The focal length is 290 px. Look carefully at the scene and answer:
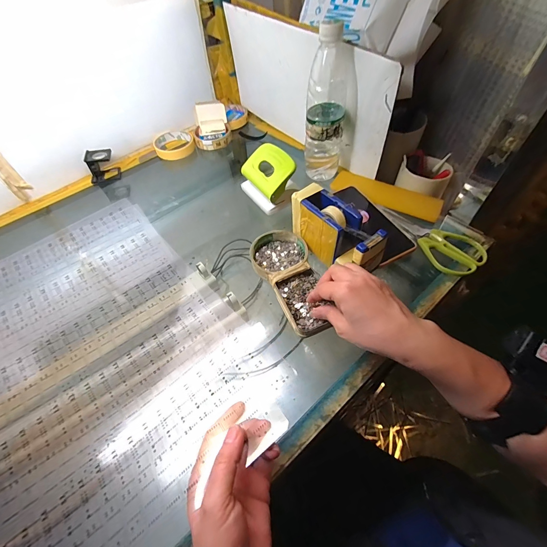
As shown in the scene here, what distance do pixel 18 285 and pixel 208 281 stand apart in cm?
29.5

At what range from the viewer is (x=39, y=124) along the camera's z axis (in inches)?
20.70

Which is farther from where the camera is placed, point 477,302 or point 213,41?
point 477,302

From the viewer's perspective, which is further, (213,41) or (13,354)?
(213,41)

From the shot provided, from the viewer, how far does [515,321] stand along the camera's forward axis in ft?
4.967

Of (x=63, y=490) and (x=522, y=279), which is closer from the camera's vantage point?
(x=63, y=490)

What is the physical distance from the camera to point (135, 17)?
0.552m

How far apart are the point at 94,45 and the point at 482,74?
2.175 feet

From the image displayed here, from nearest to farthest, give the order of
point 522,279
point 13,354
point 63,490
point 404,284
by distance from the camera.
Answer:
point 63,490
point 13,354
point 404,284
point 522,279

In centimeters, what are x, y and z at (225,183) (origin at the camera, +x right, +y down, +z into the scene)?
(-13.7, -25.6, 82.5)

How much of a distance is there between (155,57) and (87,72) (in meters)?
0.136

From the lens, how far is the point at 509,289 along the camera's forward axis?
1559 mm

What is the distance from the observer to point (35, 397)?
0.339m

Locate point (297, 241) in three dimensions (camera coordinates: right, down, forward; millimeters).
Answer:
(37, -49, 443)

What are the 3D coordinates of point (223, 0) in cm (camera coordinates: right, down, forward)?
(-9.9, -53.7, 57.2)

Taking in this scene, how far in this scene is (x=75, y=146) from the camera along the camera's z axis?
0.575 m

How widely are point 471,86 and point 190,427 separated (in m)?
0.600

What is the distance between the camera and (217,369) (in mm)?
315

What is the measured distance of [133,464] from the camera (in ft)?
0.916

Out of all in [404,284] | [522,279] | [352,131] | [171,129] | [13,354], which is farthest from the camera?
[522,279]

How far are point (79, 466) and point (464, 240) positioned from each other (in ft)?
1.848

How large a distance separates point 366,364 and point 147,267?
0.342 meters

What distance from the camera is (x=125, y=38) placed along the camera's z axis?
55.9 cm
